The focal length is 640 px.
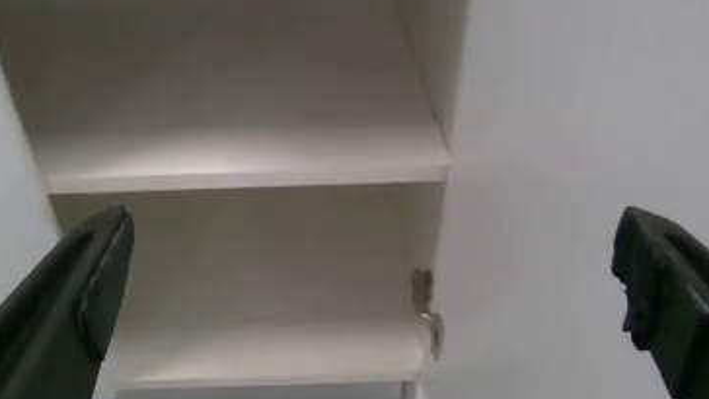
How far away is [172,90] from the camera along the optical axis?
0.69 metres

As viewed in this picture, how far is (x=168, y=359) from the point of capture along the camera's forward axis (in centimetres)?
72.8

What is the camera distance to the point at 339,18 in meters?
0.84

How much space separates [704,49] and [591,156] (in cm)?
9.7

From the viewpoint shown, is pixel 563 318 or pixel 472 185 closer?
pixel 563 318

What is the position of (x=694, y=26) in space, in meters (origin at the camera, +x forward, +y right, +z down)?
(0.274, 0.142, -0.072)

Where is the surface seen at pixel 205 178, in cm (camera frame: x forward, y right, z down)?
(57.1, -13.6, -1.8)

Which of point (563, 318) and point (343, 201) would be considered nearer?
point (563, 318)

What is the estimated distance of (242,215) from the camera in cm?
90.4

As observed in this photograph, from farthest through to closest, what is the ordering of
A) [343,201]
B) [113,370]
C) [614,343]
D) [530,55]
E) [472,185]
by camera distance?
[343,201], [113,370], [472,185], [530,55], [614,343]

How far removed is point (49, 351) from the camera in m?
0.09

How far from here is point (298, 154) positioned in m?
0.59

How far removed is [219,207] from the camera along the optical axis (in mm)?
913

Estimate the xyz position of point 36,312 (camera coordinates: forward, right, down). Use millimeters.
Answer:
(93, -48, 17)

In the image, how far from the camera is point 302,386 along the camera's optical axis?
2.557 ft

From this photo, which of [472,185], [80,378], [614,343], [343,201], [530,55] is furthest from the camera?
[343,201]

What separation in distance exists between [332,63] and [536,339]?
42.4cm

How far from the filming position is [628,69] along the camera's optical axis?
1.046ft

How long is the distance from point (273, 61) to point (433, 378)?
408 millimetres

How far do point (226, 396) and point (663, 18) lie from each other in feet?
2.19

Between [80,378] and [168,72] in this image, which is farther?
[168,72]

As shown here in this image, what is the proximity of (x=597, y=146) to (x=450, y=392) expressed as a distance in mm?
374

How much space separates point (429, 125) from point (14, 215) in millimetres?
397
